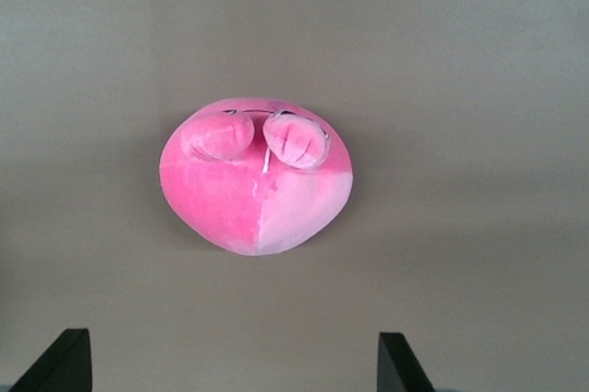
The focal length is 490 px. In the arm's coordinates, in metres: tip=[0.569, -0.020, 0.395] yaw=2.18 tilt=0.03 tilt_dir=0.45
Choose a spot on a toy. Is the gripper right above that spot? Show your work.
Toy: at (256, 170)
Going straight down, the gripper lands at: (257, 195)
Offset right in the picture ≈ 0.000 m
Offset up in the picture ≈ 0.021 m
Picture right, in the arm's axes = (cos(yaw), sin(yaw)) = (cos(2.18), sin(2.18)) = (-0.572, 0.820)
Picture up, in the arm's axes = (-sin(yaw), cos(yaw)) = (-0.820, -0.572)
Move = offset right * picture right + offset up * picture up = 0.000 * (-0.572, 0.820) + 0.021 * (-0.820, -0.572) = (-0.017, -0.012) m
Goal = tip + move = (0.569, -0.020) + (-0.017, -0.012) = (0.552, -0.032) m
Length of the move = sqrt((-0.017)^2 + (-0.012)^2) = 0.021 m
Lined up (within 0.02 m)? 0.021 >= 0.02, so no
